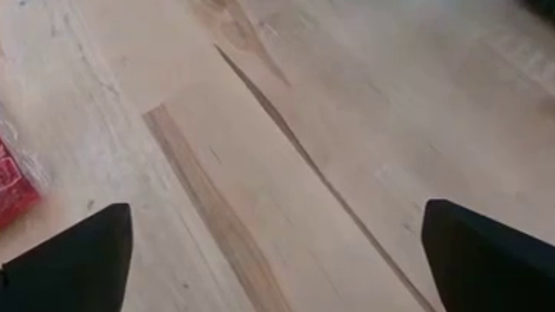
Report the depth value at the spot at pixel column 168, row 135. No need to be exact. 20 cm
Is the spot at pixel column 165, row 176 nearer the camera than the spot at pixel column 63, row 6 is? yes
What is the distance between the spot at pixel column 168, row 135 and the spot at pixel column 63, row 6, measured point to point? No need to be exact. 11 cm
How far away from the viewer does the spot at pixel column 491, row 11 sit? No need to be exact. 21 cm
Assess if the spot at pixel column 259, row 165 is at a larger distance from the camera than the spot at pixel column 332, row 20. no
